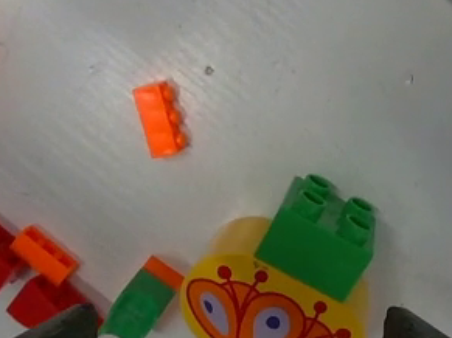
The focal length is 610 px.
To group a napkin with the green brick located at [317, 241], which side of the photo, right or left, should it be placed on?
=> Right.
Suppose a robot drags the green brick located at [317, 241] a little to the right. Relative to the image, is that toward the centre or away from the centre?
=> Away from the centre.
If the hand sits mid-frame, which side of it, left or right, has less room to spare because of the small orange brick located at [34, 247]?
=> Left.
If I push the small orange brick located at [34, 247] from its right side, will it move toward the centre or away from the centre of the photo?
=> Away from the centre.
